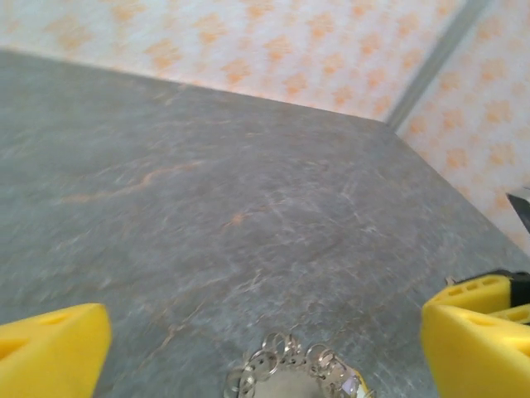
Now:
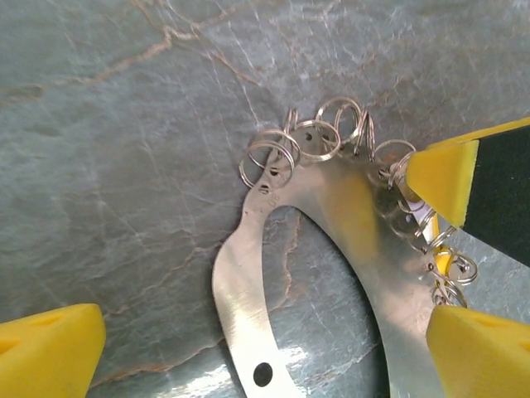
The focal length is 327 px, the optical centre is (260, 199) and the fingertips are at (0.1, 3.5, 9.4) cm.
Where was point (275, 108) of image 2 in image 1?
[237, 350]
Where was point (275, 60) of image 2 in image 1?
[231, 323]
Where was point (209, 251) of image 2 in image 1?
out of view
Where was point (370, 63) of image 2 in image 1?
[287, 301]
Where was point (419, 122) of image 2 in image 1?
[331, 325]
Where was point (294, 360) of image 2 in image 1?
out of view
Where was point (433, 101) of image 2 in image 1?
[336, 308]
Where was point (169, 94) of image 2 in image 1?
[177, 364]
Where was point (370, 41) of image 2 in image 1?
[283, 289]
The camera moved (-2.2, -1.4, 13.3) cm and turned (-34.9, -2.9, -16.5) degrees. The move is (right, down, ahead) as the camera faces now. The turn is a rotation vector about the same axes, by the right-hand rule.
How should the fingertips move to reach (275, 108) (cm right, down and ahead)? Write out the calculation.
In image 1: (237, 350)
Lens distortion: small
With the camera's turn undone = (237, 350) rotated by (34.9, 2.9, 16.5) degrees = (244, 134)
Shift in x = 244 − 275 = -31 px
Pixels from centre = 244 − 260 = -16 px
Depth = (focal length × move right − pixels from centre × move ahead) / shift = (327 × (-2.2) − (-16) × 13.3) / (-31) = (-719.4 − (-212.8)) / (-31) = -506.6 / (-31) = 16.3 cm
Right of the camera = (x − centre x) × depth / focal length = (275 − 260) × 16.3 / 327 = 0.7 cm
Down from the camera = (y − centre y) × depth / focal length = (108 − 199) × 16.3 / 327 = -4.5 cm
From the fingertips = (right, down, depth) − fingertips = (0.7, -4.5, 16.3) − (0.1, 3.5, 9.4) = (0.6, -8.0, 6.9) cm
Between the fingers? no
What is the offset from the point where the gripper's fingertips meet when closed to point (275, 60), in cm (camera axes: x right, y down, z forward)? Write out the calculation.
In image 1: (231, 323)
Lens distortion: small
With the camera's turn undone = (231, 323) rotated by (34.9, 2.9, 16.5) degrees = (244, 109)
Shift in y = 109 − 60 = 49 px
Pixels from centre = 109 − 199 = -90 px
Depth = (focal length × move down − pixels from centre × move ahead) / shift = (327 × (-1.4) − (-90) × 13.3) / 49 = (-457.8 − (-1197)) / 49 = 739.2 / 49 = 15.1 cm
Right of the camera = (x − centre x) × depth / focal length = (275 − 260) × 15.1 / 327 = 0.7 cm
Down from the camera = (y − centre y) × depth / focal length = (60 − 199) × 15.1 / 327 = -6.4 cm
From the fingertips = (right, down, depth) − fingertips = (0.7, -6.4, 15.1) − (0.1, 3.5, 9.4) = (0.6, -9.9, 5.7) cm
Between the fingers? no
